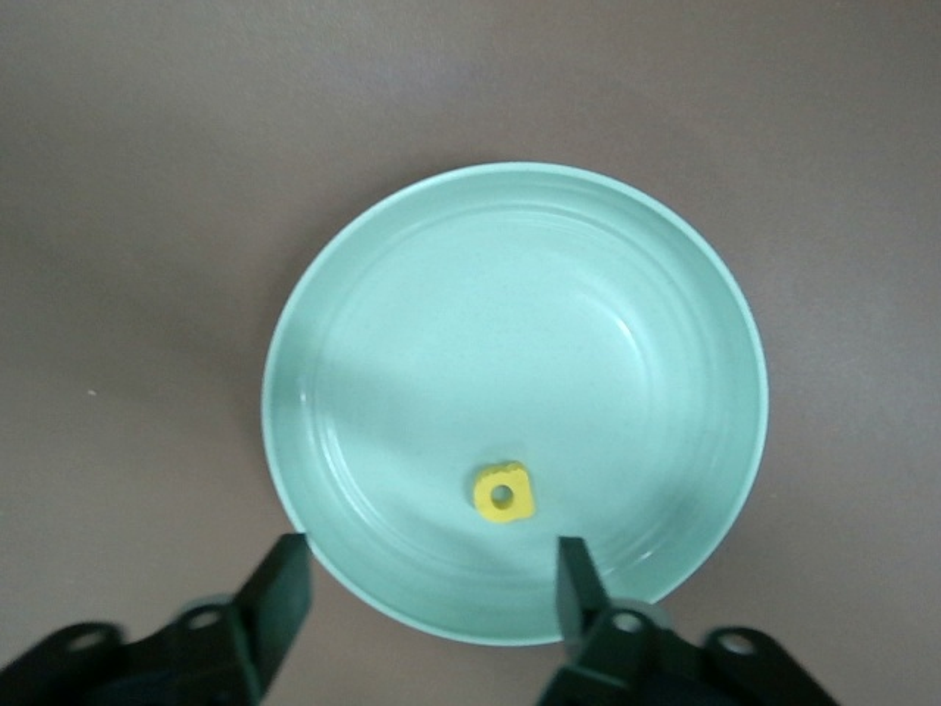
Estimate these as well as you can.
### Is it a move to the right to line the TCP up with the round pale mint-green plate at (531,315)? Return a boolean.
true

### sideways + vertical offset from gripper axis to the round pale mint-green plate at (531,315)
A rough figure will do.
1 in right, 3 in up

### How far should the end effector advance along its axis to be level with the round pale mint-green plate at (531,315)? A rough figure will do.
3 in

